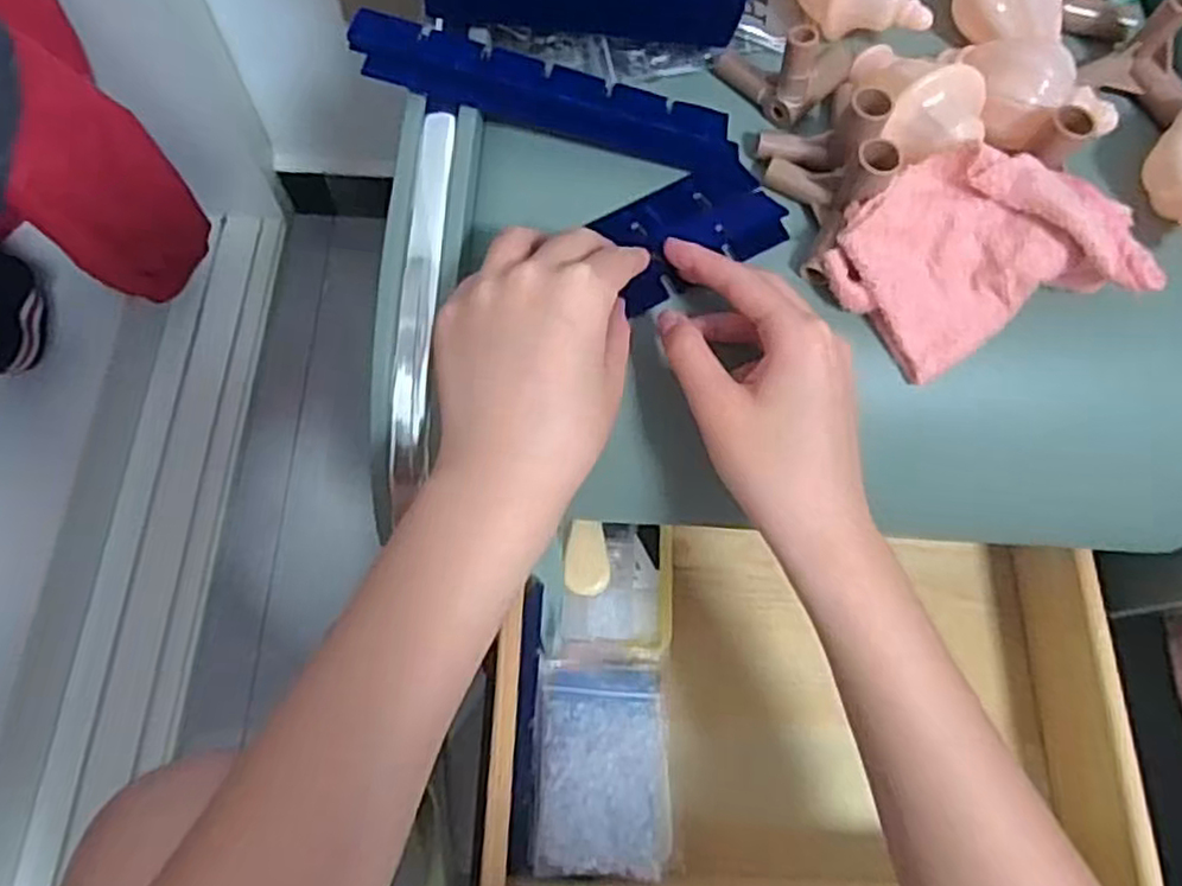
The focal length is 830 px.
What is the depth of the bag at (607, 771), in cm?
43.4
